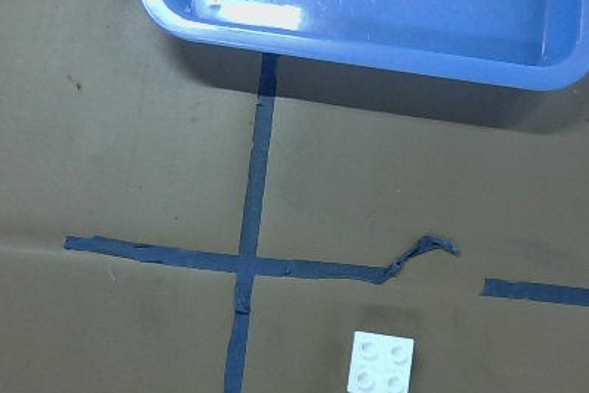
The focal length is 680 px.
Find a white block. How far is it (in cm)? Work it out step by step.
Position in the image: (381, 358)
Endpoints: (350, 361), (410, 369)
Apparent size = sqrt((410 - 350)^2 + (369 - 361)^2) = 61 px
True size: about 3.2 cm
Depth = focal length * true size / apparent size = 680 * 3.2 / 61 = 35.7 cm
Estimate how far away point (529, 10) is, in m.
0.417
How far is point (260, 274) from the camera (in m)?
0.381
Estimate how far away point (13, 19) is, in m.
0.404
